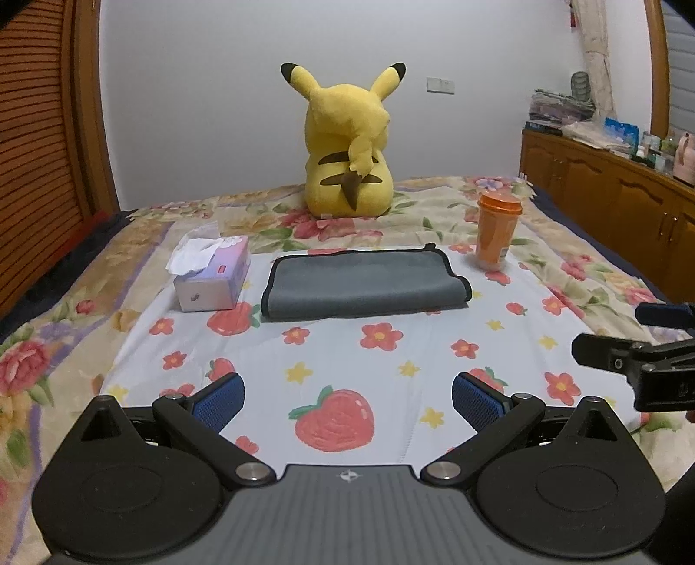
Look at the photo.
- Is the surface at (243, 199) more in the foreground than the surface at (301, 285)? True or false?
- false
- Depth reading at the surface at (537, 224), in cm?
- 84.6 cm
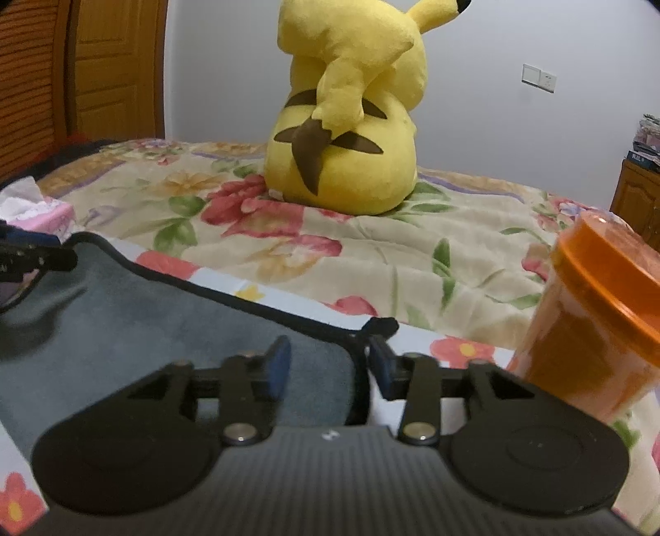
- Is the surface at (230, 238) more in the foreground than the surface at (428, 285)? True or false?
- false
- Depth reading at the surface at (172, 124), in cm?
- 156.7 cm
